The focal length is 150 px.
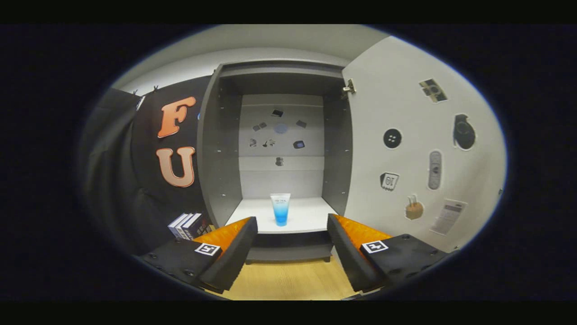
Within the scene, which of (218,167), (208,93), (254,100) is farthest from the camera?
(254,100)

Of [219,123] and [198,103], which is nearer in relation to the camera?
[219,123]

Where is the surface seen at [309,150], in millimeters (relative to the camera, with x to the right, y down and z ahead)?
(75, -87, 638)

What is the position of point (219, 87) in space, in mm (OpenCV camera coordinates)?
(-214, -271, 333)

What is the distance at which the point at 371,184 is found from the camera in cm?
27.1

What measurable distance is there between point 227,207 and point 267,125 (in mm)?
410

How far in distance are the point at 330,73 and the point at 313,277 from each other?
2.668 ft

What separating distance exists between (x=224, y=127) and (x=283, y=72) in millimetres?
270

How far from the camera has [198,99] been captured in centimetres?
65.7

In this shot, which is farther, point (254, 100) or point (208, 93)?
point (254, 100)

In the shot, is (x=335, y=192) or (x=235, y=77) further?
(x=335, y=192)

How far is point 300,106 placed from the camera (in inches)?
23.97

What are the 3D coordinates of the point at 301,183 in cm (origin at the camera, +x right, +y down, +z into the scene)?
(4.1, 7.5, 65.3)

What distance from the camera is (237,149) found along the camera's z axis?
1.899 feet

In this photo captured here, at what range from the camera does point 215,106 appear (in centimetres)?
34.2

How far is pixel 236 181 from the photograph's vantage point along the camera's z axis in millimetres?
561

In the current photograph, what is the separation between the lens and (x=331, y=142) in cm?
54.4

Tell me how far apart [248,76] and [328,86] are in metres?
0.290

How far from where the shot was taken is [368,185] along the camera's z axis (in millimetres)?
282

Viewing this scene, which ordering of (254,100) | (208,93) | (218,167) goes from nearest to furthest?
(208,93)
(218,167)
(254,100)

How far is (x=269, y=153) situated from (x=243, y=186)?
0.668ft

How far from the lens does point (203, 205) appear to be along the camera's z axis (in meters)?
0.714

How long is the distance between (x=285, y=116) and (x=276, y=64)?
0.948ft
